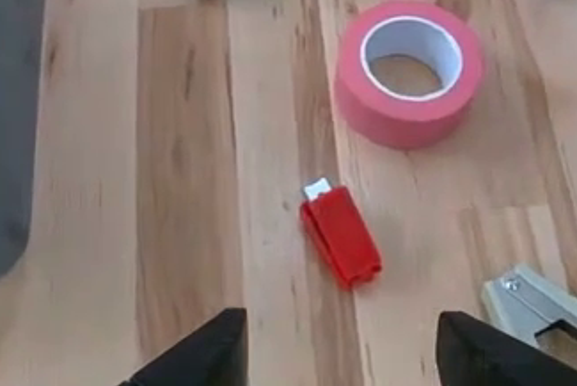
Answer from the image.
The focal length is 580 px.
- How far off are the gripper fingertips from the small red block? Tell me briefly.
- approx 11.6 centimetres
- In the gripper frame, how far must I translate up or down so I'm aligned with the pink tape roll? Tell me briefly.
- Should be 4.1 centimetres up.
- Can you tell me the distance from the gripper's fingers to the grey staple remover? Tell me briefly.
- Close to 13.8 centimetres.
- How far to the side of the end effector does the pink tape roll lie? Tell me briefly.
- Roughly 4.5 centimetres right.
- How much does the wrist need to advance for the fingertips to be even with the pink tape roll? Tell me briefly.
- It's 18.4 centimetres.
